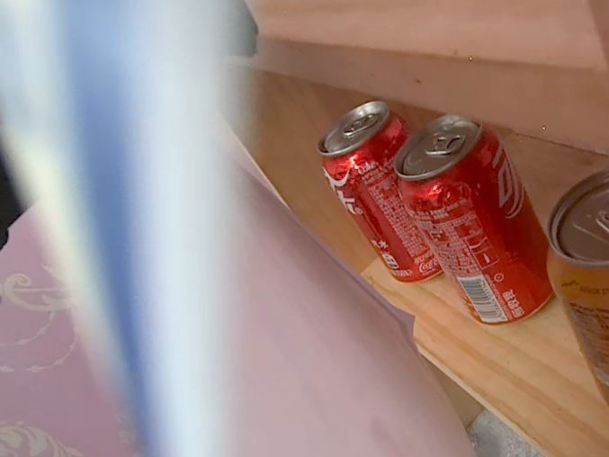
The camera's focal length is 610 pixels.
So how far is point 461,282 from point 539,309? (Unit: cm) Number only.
5.2

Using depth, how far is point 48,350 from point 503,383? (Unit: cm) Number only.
49.5

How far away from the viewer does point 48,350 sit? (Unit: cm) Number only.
68.1

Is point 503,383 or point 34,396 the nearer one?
point 503,383

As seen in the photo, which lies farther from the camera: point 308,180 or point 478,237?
point 308,180

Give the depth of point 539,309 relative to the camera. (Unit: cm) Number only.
34.6

